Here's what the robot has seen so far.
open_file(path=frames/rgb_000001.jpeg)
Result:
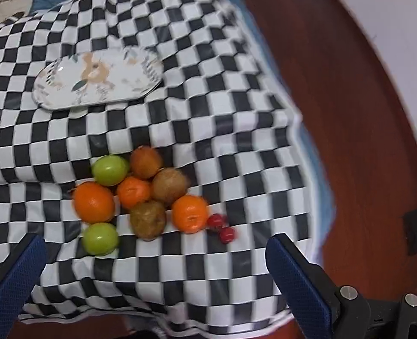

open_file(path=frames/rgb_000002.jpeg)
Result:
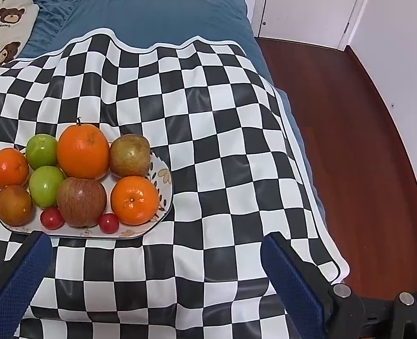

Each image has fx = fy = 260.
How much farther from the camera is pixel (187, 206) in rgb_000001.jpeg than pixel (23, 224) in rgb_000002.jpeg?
5.0 inches

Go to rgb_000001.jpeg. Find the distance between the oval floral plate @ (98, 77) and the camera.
19.0 inches

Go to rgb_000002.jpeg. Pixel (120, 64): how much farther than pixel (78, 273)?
6.5 inches

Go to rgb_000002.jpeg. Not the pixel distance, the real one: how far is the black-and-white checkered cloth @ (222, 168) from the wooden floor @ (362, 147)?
56.9 inches

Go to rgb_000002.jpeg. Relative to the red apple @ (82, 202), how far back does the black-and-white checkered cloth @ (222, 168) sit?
3.0 inches

